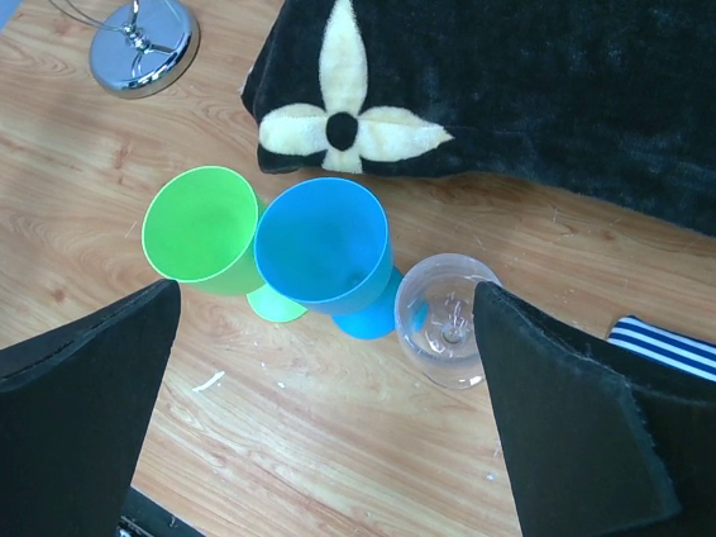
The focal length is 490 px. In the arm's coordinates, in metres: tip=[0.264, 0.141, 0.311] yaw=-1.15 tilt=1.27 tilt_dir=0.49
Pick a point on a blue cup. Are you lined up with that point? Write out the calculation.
Blue cup: at (321, 242)
Where the gripper would land if lowered straight down: (411, 383)
Offset right in the image ≈ -0.052 m
Offset up in the image ≈ 0.094 m
Image right, in the arm's axes = (cos(yaw), sin(yaw)) = (cos(-1.15), sin(-1.15)) = (0.408, -0.913)
Image up, in the arm's axes = (-sin(yaw), cos(yaw)) = (0.913, 0.408)
Move = offset right · image right + offset up · image up = -0.052 · (0.408, -0.913) + 0.094 · (0.913, 0.408) = (0.065, 0.086) m
Goal = tip + move = (0.264, 0.141) + (0.065, 0.086) = (0.329, 0.227) m
Length of the move = √(0.065² + 0.086²) = 0.108 m
Lined up (within 0.02 m)? 0.108 ≥ 0.02, so no
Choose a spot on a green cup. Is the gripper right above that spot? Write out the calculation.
Green cup: at (201, 219)
Where the gripper would land if lowered straight down: (411, 383)
Offset right in the image ≈ -0.141 m
Offset up in the image ≈ 0.110 m
Image right, in the arm's axes = (cos(yaw), sin(yaw)) = (cos(-1.15), sin(-1.15)) = (0.408, -0.913)
Image up, in the arm's axes = (-sin(yaw), cos(yaw)) = (0.913, 0.408)
Move = offset right · image right + offset up · image up = -0.141 · (0.408, -0.913) + 0.110 · (0.913, 0.408) = (0.043, 0.174) m
Goal = tip + move = (0.264, 0.141) + (0.043, 0.174) = (0.307, 0.315) m
Length of the move = √(0.043² + 0.174²) = 0.179 m
Lined up (within 0.02 m)? 0.179 ≥ 0.02, so no
